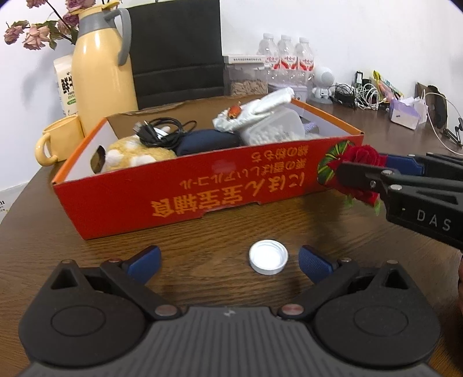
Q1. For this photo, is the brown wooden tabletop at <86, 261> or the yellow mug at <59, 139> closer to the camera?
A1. Should be the brown wooden tabletop.

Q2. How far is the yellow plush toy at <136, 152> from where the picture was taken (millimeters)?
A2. Somewhere near 227 millimeters.

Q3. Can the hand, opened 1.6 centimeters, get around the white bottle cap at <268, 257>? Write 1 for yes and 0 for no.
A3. 0

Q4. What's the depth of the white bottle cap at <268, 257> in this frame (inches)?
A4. It's 6.4 inches away.

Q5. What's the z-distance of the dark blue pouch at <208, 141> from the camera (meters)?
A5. It's 0.228 meters away.

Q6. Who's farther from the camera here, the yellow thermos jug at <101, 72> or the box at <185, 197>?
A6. That's the yellow thermos jug.

